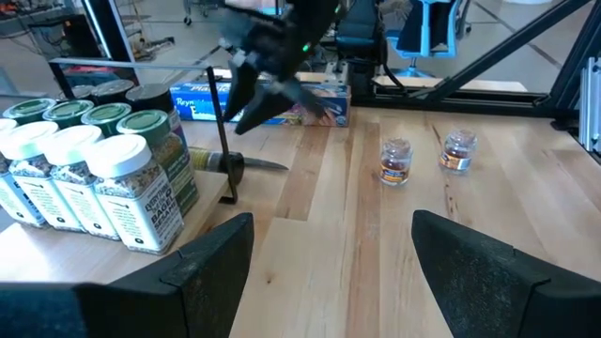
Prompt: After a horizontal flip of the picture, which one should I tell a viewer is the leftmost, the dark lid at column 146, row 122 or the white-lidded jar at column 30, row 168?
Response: the dark lid

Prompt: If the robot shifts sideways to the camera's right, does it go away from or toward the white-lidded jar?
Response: away from

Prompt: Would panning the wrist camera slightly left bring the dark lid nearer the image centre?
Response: yes

